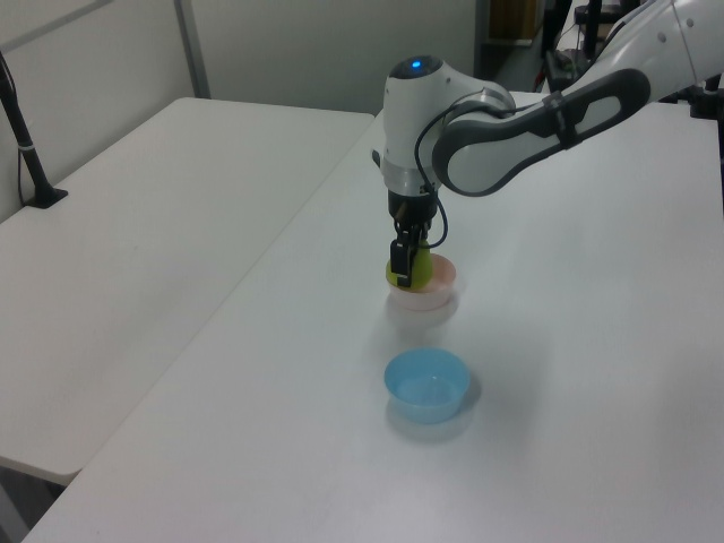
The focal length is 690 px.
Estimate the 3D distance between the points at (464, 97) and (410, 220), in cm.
19.8
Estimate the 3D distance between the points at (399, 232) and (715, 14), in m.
0.48
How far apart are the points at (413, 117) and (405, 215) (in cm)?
16.1
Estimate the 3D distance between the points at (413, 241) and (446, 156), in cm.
22.6
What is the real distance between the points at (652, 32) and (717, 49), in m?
0.07
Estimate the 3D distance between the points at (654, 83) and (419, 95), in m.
0.27
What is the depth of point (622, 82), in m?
0.76
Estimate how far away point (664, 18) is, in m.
0.76
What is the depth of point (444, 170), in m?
0.84
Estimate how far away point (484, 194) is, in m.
0.86
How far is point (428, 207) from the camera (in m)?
0.99
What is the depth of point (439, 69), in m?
0.87
